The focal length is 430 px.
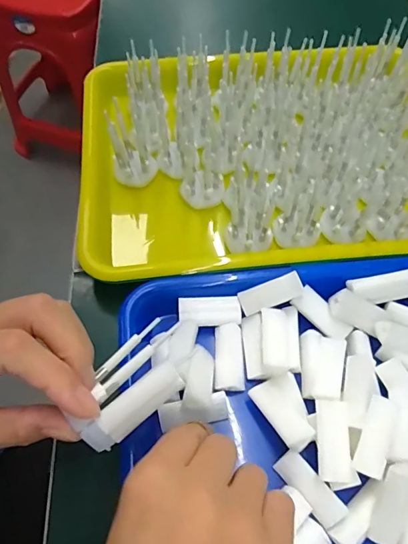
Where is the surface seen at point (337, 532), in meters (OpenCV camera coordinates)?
(0.077, 0.150, 0.247)

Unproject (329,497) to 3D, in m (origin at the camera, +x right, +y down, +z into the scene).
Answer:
(0.075, 0.134, 0.254)

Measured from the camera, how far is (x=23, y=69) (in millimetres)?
1185

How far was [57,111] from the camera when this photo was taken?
56.48 inches

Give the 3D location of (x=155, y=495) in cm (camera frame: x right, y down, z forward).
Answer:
(-2.1, 9.5, 18.1)

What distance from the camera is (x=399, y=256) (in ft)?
1.066

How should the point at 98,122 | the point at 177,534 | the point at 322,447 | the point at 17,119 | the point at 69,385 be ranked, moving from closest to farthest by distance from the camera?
the point at 177,534, the point at 69,385, the point at 322,447, the point at 98,122, the point at 17,119

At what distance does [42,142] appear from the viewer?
1.260 meters

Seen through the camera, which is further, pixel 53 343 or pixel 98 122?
pixel 98 122

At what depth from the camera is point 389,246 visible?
1.083 feet

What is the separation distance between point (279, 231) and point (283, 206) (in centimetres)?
2.6

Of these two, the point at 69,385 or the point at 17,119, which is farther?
the point at 17,119

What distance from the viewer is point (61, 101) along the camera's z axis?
1.417 meters

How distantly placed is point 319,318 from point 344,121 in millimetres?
189

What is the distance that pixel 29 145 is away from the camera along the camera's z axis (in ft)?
4.161

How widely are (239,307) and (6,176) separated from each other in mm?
1134

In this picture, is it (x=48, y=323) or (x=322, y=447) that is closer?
(x=48, y=323)

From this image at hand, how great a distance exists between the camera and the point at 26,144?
1266 millimetres

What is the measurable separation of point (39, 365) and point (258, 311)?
0.164 m

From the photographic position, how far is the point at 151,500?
0.180 meters

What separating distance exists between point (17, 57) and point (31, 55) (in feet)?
0.159

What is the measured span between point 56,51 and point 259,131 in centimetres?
87.4

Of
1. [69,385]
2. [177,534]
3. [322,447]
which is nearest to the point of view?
[177,534]
